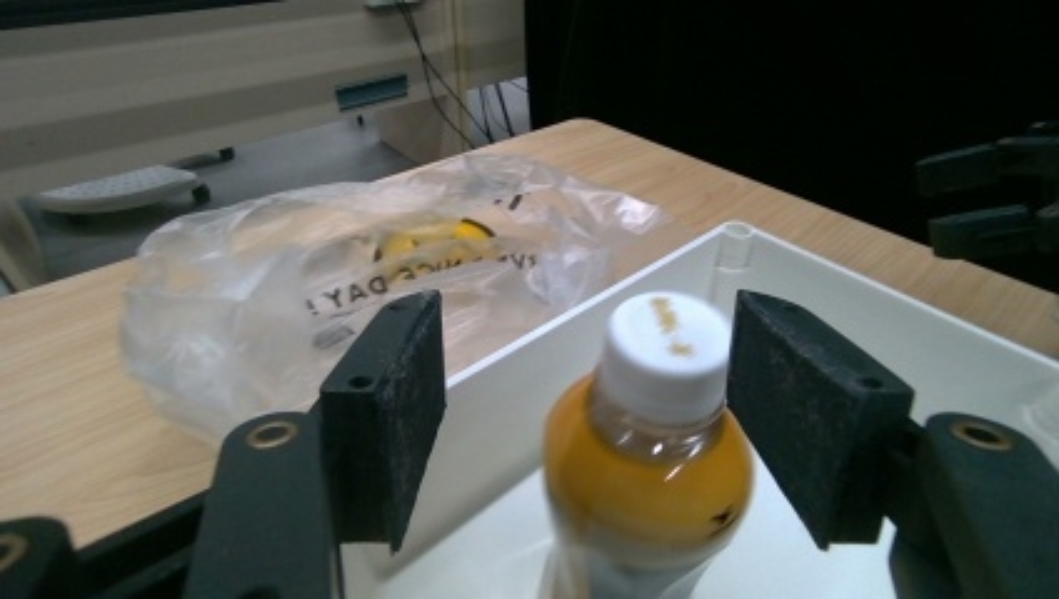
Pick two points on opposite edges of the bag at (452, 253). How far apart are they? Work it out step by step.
True size ≈ 30.0 cm
Endpoints: (122, 353), (632, 200)
Size in the image = √((632 − 122)² + (353 − 200)²) = 532 px
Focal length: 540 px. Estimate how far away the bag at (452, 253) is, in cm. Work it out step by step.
Depth = focal length × true size ÷ size in the image = 540 × 30.0 ÷ 532 = 30.5 cm
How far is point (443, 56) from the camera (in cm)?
156.4
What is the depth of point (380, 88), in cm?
149.7
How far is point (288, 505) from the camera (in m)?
0.055
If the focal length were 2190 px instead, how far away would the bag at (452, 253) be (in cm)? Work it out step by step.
Depth = focal length × true size ÷ size in the image = 2190 × 30.0 ÷ 532 = 123.5 cm
